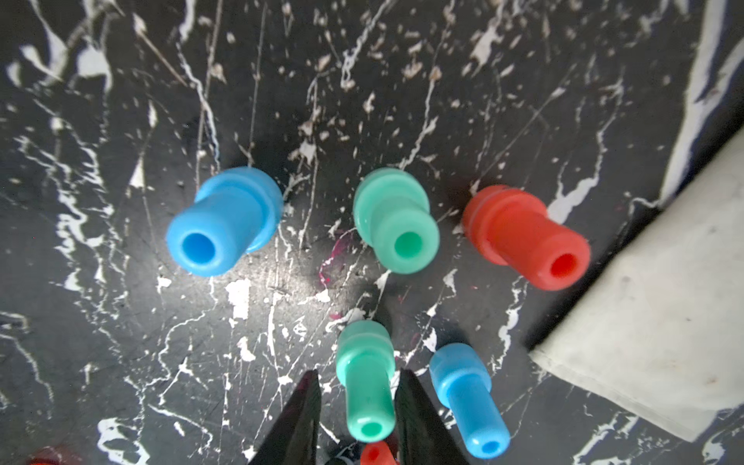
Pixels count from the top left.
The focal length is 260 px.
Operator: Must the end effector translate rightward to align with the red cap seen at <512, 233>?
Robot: yes
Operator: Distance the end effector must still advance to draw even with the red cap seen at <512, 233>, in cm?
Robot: 1.2 cm
